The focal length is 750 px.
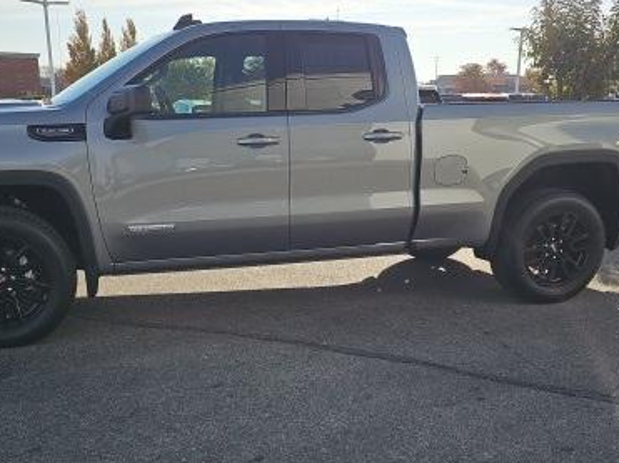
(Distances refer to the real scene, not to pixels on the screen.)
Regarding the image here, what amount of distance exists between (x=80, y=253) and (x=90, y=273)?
0.15 metres

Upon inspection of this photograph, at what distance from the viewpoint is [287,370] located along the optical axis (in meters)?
4.47

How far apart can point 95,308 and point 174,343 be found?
1.14 metres

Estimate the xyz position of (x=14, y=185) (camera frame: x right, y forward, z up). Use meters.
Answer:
(-1.85, 4.70, 0.28)

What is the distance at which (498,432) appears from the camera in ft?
12.0

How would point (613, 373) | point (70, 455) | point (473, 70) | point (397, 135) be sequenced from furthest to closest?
point (473, 70) → point (397, 135) → point (613, 373) → point (70, 455)

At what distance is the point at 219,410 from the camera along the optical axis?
12.7 feet

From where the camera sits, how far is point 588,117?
19.1 feet

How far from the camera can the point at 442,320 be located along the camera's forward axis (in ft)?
18.1

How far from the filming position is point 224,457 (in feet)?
11.1

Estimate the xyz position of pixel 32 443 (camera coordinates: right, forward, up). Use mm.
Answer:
(-1320, 3492, -1012)

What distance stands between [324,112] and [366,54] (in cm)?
58

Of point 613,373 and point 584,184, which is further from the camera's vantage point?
point 584,184

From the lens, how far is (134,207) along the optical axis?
487 centimetres

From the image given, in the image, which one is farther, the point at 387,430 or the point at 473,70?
the point at 473,70

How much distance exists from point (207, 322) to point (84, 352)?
980mm

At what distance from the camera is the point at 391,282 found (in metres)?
6.68

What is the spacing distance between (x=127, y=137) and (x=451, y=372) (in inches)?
98.0

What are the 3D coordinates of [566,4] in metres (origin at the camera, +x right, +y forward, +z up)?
(4.66, 14.12, 4.11)

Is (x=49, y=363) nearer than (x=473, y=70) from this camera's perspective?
Yes

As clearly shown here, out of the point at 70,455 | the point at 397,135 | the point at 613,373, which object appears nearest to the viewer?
the point at 70,455

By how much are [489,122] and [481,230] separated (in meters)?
0.80

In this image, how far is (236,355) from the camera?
15.5 feet
